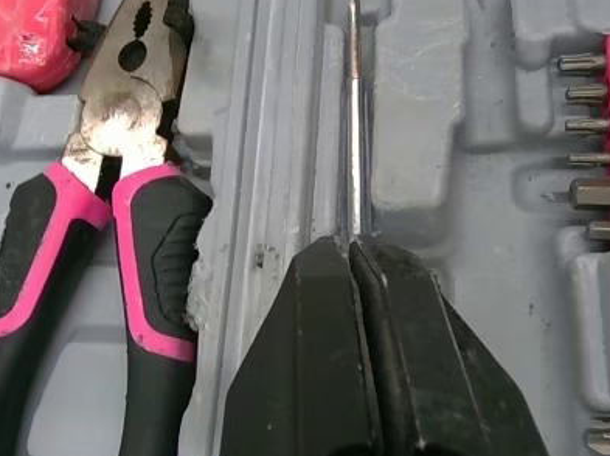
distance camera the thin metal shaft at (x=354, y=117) 13.3 cm
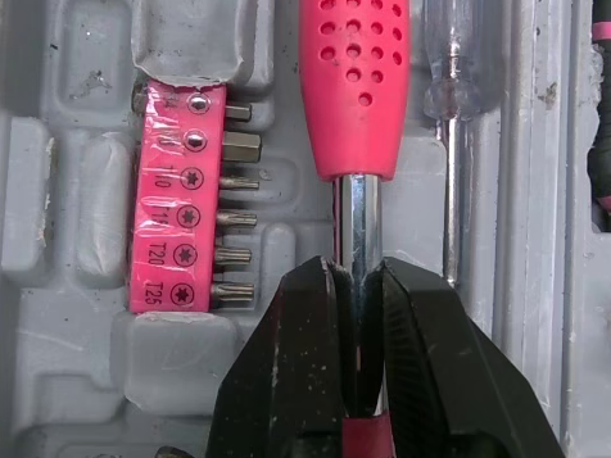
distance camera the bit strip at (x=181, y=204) 10.0 cm
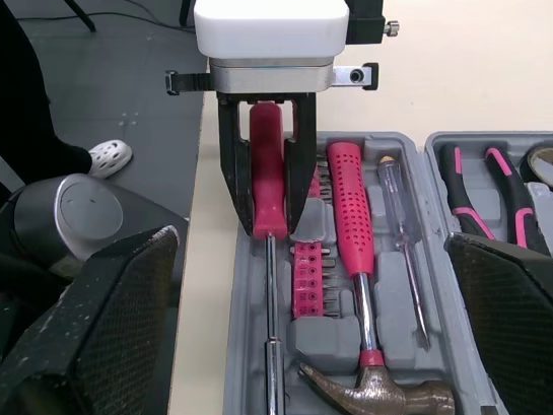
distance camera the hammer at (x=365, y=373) 18.9 cm
